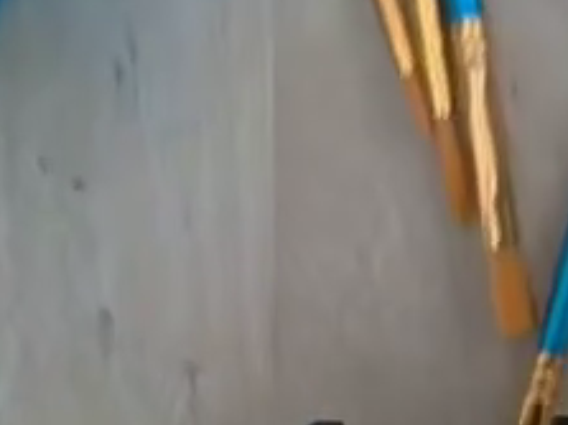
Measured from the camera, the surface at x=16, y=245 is 0.13 m away.
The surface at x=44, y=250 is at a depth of 0.13 m.
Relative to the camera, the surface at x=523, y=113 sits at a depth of 0.11 m.
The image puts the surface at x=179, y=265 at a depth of 0.13 m.
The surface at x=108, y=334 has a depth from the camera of 0.13 m.
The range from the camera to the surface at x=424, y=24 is 0.12 m.
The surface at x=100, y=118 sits 0.13 m from the camera.
